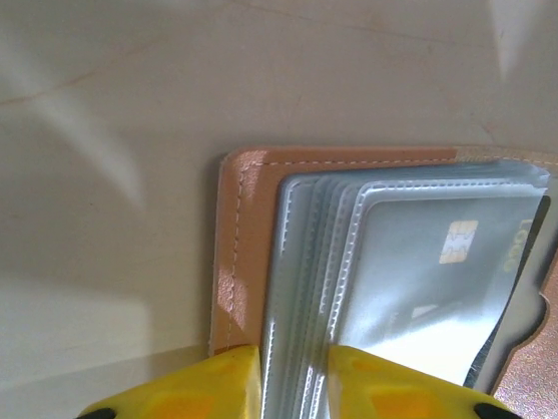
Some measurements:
What distance separates the spot at (49,260) from the camera? Answer in a sentence.
That's 71 mm.
Is it more than 60 mm from the camera to the spot at (98,312)?
yes
Range to the spot at (532,171)? Answer in a sentence.
The camera is 92 mm from the spot at (532,171).
